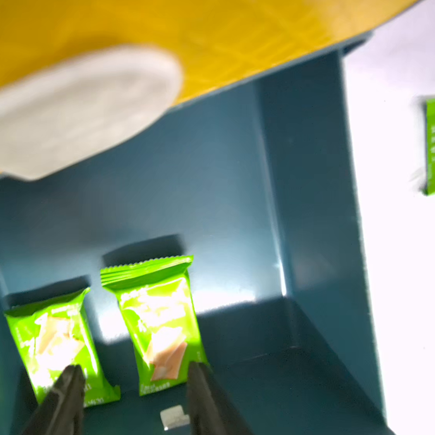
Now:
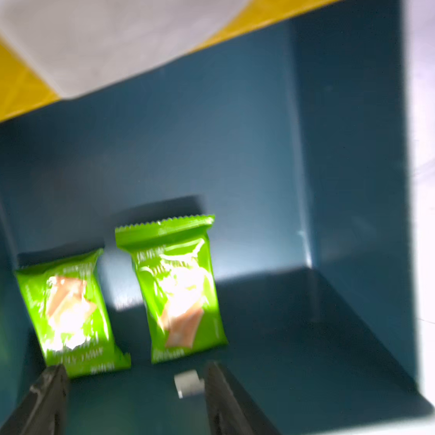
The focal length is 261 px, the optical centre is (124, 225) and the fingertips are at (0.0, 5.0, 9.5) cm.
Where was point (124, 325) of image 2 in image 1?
[112, 360]
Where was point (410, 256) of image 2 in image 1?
[366, 289]
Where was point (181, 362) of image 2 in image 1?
[167, 394]
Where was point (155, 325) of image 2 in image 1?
[141, 360]
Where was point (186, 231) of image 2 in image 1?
[168, 270]
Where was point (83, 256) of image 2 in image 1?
[70, 296]
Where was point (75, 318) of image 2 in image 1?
[64, 356]
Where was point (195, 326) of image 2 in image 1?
[180, 359]
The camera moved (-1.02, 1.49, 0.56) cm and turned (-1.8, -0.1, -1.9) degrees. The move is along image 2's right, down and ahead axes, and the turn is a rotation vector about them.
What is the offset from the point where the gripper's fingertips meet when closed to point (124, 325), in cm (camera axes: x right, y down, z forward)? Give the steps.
In image 1: (112, 360)
Lens distortion: small, but non-square pixels can throw off triangulation
Depth by eye ≈ 18.7 cm
Right of the camera ≈ 0.0 cm
Down from the camera ≈ 6.7 cm
From the fingertips = (right, down, depth) - fingertips = (0.0, 6.7, 18.7) - (0.0, 5.0, 9.5) = (0.0, 1.7, 9.2) cm
If I closed now, would that point be between the fingertips? no
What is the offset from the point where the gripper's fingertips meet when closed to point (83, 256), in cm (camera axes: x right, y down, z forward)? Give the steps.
In image 1: (70, 296)
Lens distortion: small, but non-square pixels can throw off triangulation
Depth by eye ≈ 17.0 cm
Right of the camera ≈ -2.7 cm
Down from the camera ≈ 1.8 cm
From the fingertips = (right, down, depth) - fingertips = (-2.7, 1.8, 17.0) - (0.0, 5.0, 9.5) = (-2.7, -3.2, 7.5) cm
If I closed now, would that point be between the fingertips? no
